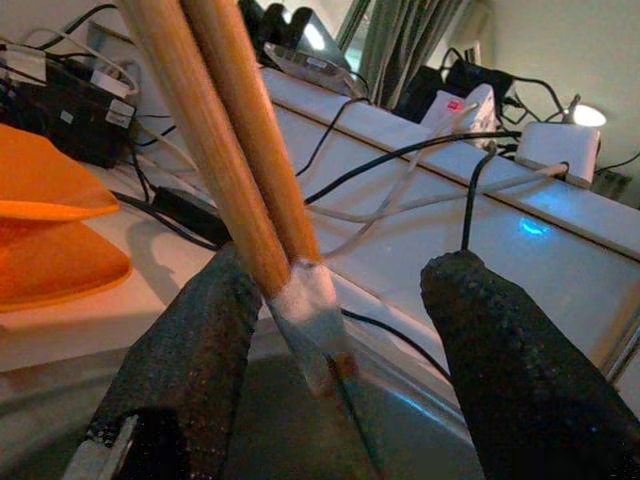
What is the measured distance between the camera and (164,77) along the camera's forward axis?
0.063 meters

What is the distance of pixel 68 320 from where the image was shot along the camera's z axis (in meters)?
0.236

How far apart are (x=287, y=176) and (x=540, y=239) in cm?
39.1

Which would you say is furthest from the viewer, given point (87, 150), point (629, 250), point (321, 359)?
point (87, 150)

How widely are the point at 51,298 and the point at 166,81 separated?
209mm

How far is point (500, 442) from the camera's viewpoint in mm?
69

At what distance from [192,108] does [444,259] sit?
0.068m

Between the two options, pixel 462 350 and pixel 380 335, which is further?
pixel 380 335

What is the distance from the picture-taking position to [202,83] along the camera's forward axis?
64 millimetres

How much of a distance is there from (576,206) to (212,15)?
0.414 m

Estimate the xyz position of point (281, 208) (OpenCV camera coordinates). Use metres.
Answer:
(-0.007, -0.005, 0.078)

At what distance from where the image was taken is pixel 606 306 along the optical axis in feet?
1.214

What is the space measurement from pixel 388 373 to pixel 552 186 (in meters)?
0.241

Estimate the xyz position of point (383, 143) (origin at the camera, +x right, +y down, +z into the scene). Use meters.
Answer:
(0.074, -0.107, 0.462)

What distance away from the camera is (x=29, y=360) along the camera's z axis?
19.4cm

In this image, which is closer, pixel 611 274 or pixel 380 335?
pixel 611 274

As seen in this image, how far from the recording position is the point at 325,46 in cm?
64.8

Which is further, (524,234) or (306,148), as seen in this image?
(306,148)

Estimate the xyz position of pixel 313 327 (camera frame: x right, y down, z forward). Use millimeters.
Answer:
(-1, 20, 90)

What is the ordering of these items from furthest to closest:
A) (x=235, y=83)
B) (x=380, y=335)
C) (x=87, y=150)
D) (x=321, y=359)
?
1. (x=87, y=150)
2. (x=380, y=335)
3. (x=321, y=359)
4. (x=235, y=83)

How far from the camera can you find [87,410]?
18.6 cm

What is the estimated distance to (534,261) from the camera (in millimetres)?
396

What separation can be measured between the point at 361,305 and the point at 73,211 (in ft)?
1.058
